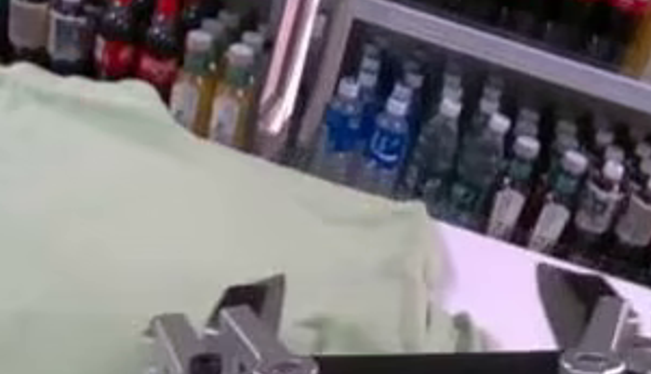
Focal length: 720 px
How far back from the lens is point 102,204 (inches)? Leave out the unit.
13.5
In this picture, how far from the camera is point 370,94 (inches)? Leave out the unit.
46.3
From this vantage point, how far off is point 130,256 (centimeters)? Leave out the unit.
31.9
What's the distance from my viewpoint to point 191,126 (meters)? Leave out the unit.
1.202
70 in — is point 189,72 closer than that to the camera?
yes
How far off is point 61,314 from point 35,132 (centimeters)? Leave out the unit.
13.6
